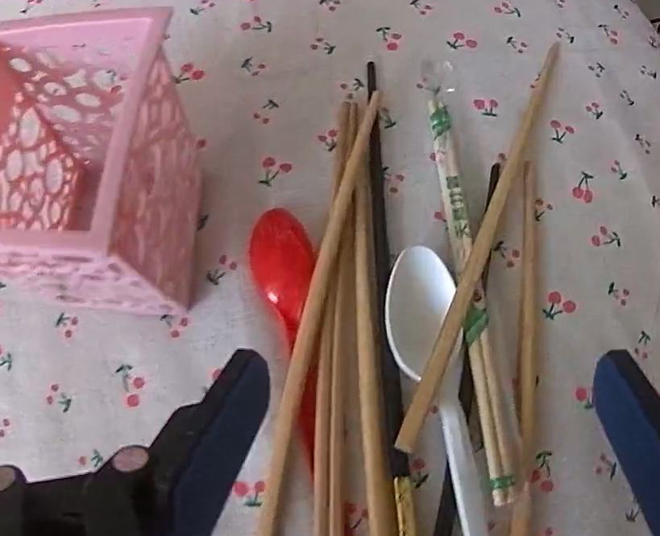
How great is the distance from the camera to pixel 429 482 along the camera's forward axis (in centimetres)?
18.5

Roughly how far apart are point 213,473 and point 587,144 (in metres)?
0.240

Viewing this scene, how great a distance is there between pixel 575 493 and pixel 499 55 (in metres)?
0.231

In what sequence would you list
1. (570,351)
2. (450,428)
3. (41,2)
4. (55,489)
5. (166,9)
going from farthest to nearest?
(41,2)
(570,351)
(450,428)
(166,9)
(55,489)

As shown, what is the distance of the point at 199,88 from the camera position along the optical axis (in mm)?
234

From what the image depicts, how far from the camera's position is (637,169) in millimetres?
228

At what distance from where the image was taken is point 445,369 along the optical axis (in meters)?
0.182

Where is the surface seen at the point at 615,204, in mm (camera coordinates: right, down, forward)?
(145, -31, 222)

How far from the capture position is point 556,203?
0.222m

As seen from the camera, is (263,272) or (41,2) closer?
(263,272)

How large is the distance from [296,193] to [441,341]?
3.58 inches

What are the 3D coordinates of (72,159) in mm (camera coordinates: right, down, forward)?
(-120, -46, 201)

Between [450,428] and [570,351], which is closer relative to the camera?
[450,428]

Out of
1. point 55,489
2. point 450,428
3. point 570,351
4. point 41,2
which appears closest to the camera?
point 55,489

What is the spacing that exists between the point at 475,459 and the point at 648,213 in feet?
0.512

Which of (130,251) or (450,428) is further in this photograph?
(450,428)

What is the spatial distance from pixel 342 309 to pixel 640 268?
0.149 m

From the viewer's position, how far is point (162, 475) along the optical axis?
7.5 cm

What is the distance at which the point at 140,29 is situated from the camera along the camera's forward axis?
129mm

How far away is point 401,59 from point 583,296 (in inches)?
6.00

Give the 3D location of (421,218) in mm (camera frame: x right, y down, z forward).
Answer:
(41, -22, 219)

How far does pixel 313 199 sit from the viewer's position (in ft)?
0.722

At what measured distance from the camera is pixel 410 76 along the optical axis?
24.1 cm
